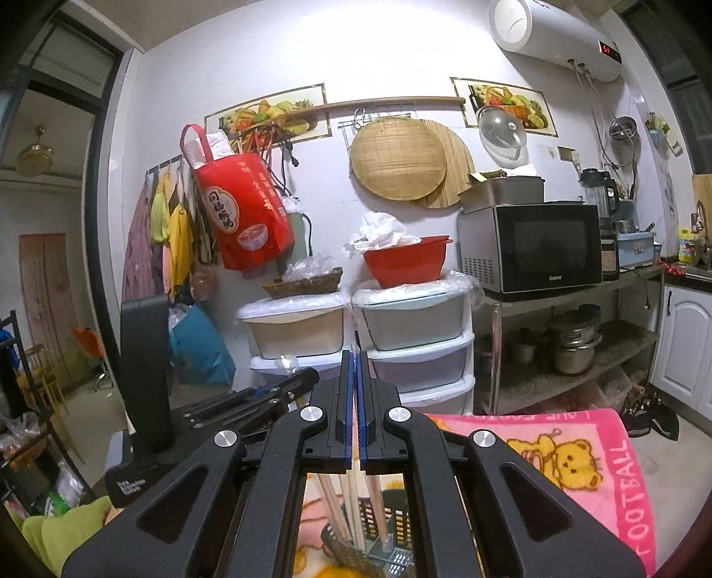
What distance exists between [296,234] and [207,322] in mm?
512

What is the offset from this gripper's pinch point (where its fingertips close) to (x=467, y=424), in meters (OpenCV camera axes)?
(0.264, 0.271, 0.412)

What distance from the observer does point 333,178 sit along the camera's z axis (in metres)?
1.025

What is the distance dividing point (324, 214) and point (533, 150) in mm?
1066

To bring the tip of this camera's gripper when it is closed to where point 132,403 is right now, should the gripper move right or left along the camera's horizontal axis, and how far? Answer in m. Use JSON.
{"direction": "left", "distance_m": 0.105}

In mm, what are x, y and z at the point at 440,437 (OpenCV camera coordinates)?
(25, 42, 68)

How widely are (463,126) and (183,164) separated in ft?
4.231

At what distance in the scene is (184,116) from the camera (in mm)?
976

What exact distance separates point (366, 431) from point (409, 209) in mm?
1053

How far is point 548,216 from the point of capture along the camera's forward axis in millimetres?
637

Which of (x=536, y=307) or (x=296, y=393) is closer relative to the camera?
(x=296, y=393)

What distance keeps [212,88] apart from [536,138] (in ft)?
5.397

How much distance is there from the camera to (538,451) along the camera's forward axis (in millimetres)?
380

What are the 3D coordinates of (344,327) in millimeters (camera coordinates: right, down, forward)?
(-26, 108, 828)

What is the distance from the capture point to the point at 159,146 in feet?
3.288

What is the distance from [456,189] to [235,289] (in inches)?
39.40

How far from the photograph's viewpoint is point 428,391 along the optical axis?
801 millimetres

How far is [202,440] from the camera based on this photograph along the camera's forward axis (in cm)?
10.0

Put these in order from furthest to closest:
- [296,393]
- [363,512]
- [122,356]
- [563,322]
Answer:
[563,322] → [363,512] → [296,393] → [122,356]

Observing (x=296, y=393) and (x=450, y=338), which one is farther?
(x=450, y=338)

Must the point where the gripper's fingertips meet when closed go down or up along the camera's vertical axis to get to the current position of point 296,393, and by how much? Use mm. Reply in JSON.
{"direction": "down", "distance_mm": 39}

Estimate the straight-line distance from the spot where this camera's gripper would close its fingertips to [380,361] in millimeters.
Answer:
658

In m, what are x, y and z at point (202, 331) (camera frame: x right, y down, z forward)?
(-0.596, 0.153, 0.955)

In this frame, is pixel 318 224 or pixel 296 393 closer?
pixel 296 393

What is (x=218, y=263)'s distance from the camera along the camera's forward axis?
3.464 ft

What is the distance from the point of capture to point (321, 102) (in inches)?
38.16

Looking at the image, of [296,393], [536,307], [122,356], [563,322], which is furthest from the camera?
[563,322]
